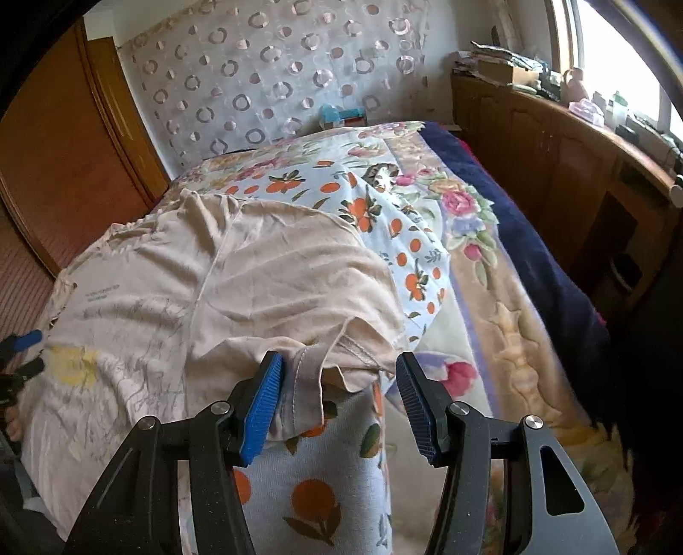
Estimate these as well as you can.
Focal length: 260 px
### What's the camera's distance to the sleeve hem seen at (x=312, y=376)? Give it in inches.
4.3 in

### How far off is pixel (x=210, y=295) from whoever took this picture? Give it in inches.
7.0 in

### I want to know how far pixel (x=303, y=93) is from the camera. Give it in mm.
1459 mm

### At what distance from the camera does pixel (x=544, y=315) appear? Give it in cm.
33.1 cm

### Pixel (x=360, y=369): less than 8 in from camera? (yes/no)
Yes

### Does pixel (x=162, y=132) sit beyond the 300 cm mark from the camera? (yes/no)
No

